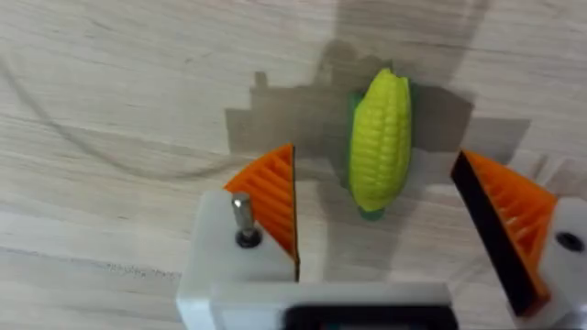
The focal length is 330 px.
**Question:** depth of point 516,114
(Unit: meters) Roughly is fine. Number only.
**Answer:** 0.19

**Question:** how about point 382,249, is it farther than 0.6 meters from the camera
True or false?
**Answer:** False.

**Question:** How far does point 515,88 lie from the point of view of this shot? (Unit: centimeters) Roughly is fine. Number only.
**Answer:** 19

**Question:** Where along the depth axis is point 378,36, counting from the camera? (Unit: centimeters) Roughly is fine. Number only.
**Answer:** 18

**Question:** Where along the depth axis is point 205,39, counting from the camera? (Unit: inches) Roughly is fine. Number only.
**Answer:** 7

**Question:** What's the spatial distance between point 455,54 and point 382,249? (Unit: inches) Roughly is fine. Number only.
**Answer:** 5

